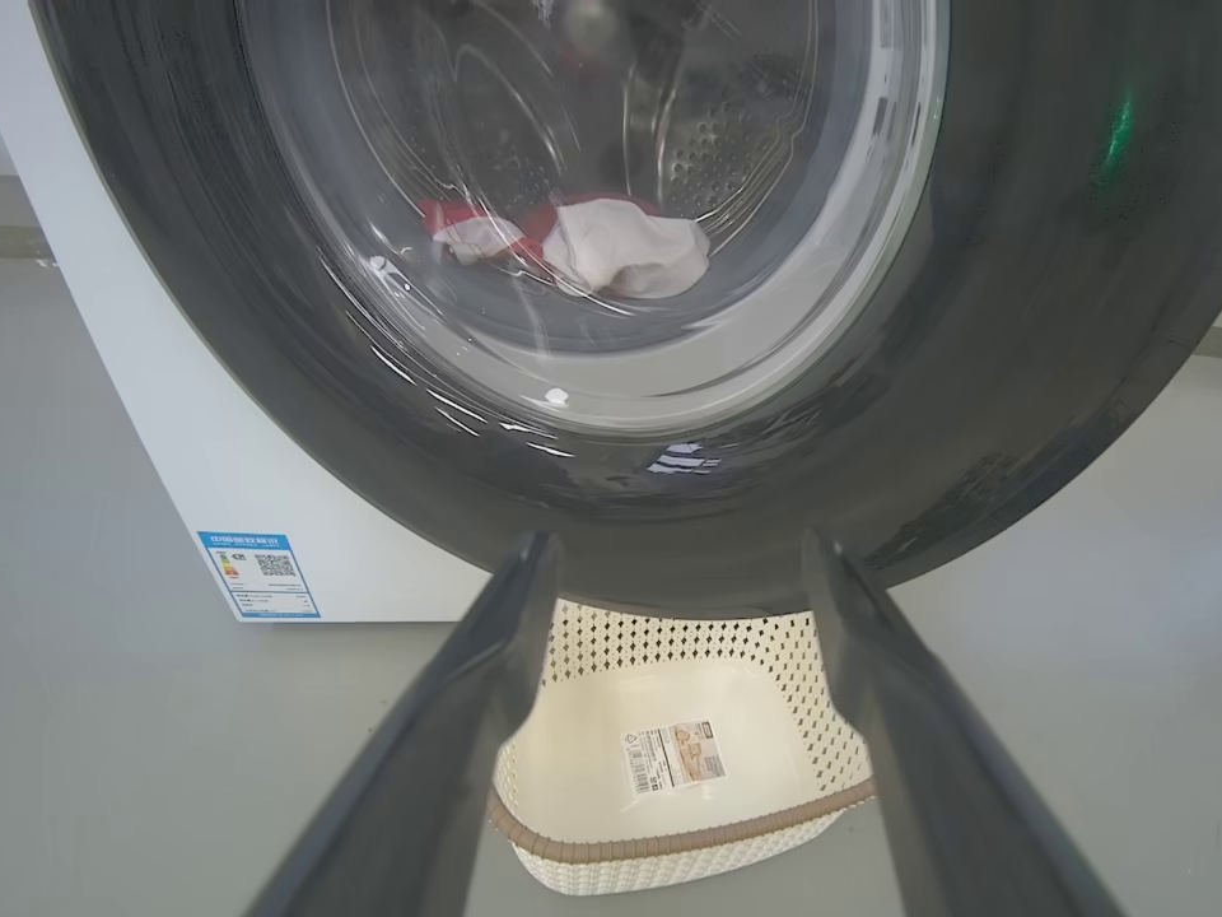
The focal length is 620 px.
[INFO] the paper label at (672,755) estimated length: 8.2 cm
